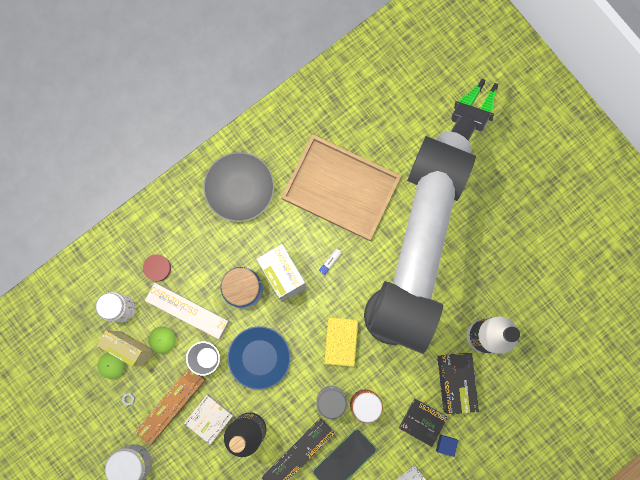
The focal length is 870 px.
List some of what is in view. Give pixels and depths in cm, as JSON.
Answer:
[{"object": "sponge", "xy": [341, 342], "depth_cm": 193.7}, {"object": "phone", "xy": [345, 458], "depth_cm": 193.7}]

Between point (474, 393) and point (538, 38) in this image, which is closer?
point (474, 393)

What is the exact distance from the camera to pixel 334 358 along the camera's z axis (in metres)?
1.933

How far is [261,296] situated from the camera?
198.0 centimetres

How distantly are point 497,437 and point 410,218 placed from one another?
59.1 cm

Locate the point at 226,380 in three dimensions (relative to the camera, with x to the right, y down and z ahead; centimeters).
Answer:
(-21.2, 31.9, 196.6)

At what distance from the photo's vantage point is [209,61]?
2.785m

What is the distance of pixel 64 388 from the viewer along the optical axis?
77.31 inches

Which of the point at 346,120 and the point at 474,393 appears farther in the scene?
the point at 346,120

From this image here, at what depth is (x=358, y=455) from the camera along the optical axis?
6.358ft

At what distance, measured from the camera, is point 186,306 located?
194.6 cm

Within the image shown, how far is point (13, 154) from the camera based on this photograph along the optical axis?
2.748 metres

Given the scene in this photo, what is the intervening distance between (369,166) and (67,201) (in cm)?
115.6

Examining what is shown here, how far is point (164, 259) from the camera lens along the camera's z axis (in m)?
1.979

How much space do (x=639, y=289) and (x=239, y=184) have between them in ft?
3.129

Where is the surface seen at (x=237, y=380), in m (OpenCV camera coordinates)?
(-0.185, 0.315, 1.942)

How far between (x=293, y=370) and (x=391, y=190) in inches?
18.46

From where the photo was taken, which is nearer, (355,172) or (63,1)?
(355,172)
